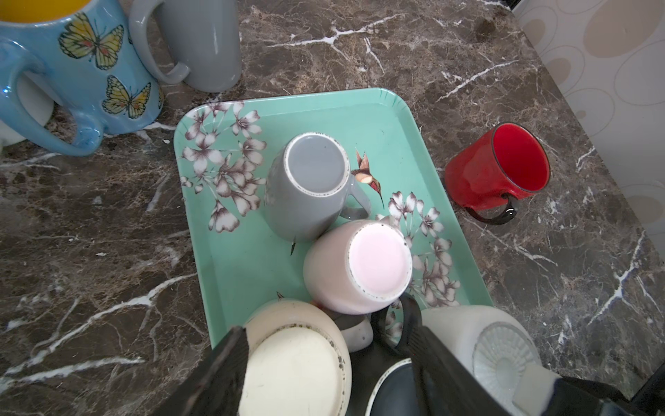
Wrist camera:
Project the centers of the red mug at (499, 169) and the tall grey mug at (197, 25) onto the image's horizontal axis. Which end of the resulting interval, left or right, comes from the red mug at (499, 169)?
Right.

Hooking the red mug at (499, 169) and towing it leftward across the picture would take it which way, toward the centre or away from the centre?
Toward the centre.

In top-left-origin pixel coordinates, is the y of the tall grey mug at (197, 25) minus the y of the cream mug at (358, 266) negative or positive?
Negative.

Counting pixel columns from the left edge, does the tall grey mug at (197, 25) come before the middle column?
Yes.

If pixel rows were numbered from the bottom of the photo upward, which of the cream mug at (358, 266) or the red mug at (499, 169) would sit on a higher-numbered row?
The red mug.

